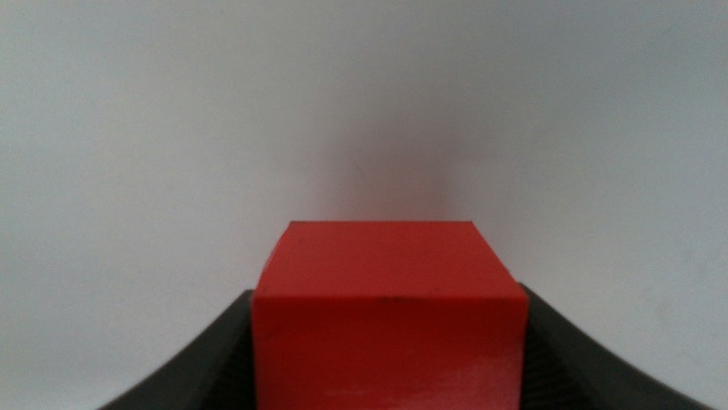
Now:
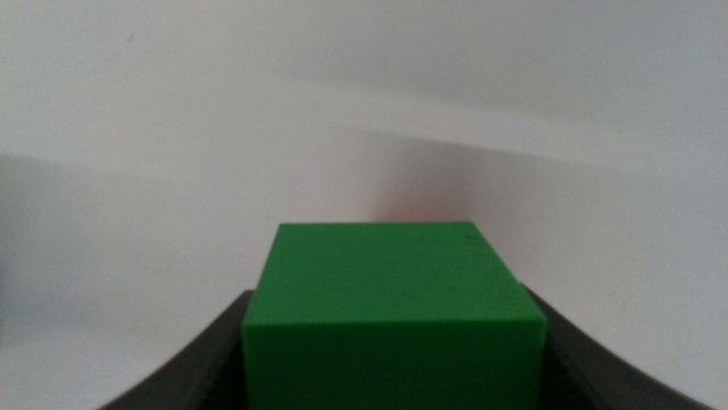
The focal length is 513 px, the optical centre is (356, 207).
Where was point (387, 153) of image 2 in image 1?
[340, 50]
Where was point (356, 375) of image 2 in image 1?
moved
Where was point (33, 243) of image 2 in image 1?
out of view
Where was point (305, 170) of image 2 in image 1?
[212, 90]
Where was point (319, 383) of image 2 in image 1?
moved
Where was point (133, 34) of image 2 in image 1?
out of view
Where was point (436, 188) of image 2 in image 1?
[422, 101]
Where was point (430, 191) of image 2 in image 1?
[414, 107]
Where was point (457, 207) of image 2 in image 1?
[458, 129]
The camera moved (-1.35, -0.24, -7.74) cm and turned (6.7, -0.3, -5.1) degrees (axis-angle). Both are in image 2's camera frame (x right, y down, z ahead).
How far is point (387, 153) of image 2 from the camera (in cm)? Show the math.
Match in image 1: (340, 50)
Lens distortion: small
With the camera's turn undone = (340, 50) rotated by (-6.7, 0.3, 5.1) degrees = (354, 113)
Parallax in y = 113 - 153 = -40 px
Pixels from centre = 113 - 207 = -94 px
Depth = (focal length × move down - pixels from centre × move ahead) / parallax = (513 × (-0.24) - (-94) × (-7.74)) / (-40) = (-123.12 - 727.56) / (-40) = -850.68 / (-40) = 21.3 cm
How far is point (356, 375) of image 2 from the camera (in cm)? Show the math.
Match in image 1: it moved, so can't triangulate
Estimated depth ≈ 9.2 cm
